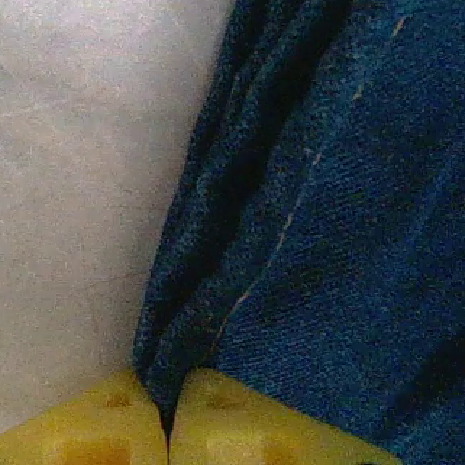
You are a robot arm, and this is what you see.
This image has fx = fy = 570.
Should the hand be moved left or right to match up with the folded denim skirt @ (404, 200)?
right

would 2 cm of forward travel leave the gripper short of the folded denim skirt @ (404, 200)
no

